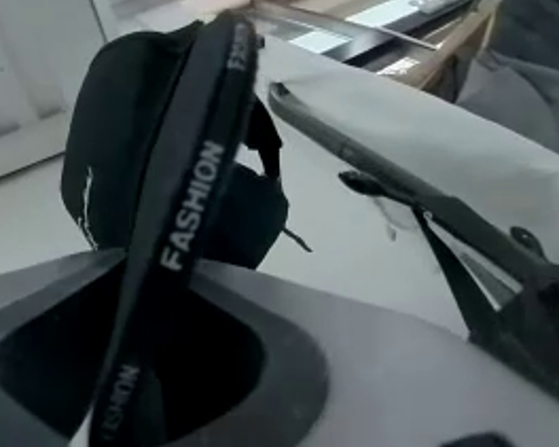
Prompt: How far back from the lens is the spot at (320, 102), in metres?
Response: 0.411

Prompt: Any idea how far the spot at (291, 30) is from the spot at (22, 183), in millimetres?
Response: 2680

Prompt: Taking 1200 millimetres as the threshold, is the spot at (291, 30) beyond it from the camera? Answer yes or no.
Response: yes

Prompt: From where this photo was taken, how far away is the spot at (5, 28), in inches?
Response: 32.0

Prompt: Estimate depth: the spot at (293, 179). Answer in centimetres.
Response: 110.9

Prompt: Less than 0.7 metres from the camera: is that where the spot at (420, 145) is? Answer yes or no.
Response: yes

